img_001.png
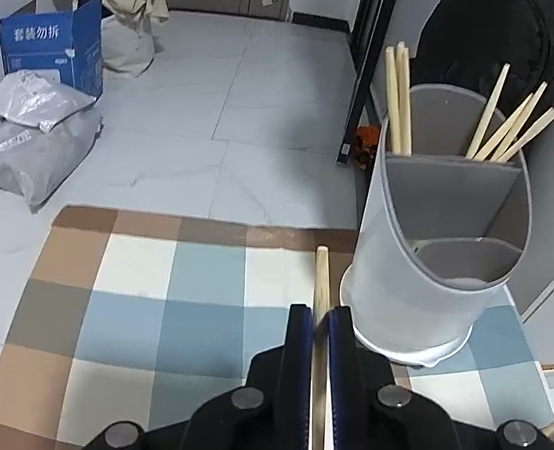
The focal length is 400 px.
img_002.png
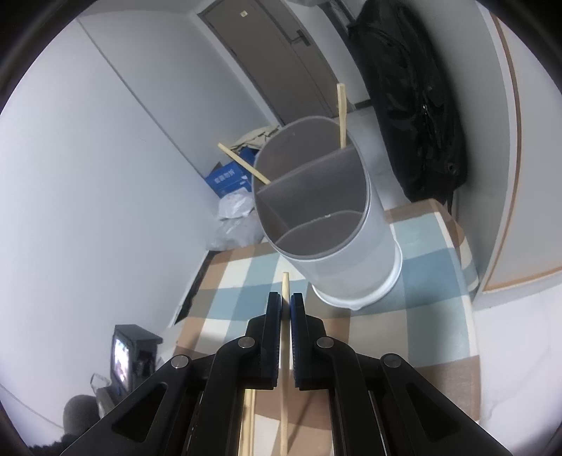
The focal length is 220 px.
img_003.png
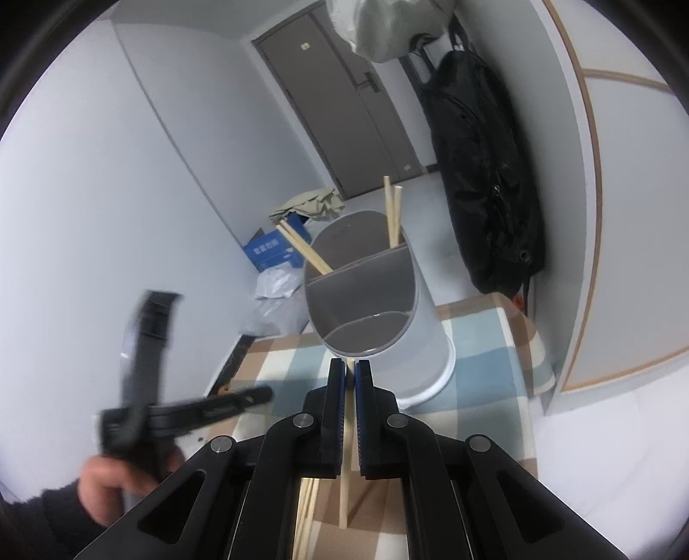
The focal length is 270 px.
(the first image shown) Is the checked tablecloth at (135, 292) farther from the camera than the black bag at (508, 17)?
no
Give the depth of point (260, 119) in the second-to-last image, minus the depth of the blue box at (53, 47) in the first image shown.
105.1 cm
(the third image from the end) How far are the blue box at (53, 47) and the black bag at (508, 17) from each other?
about 114.7 cm
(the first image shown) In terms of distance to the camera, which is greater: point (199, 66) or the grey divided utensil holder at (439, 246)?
point (199, 66)
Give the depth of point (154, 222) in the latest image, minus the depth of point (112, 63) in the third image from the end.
-45.8 cm
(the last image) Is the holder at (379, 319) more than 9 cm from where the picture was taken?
yes
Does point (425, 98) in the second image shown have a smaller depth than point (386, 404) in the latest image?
no
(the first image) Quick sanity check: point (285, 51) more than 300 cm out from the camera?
no
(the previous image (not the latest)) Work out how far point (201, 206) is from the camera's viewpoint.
about 125.4 cm
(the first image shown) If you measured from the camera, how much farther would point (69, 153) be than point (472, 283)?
about 73.1 cm
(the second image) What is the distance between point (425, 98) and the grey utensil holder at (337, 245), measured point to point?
about 30.0 cm
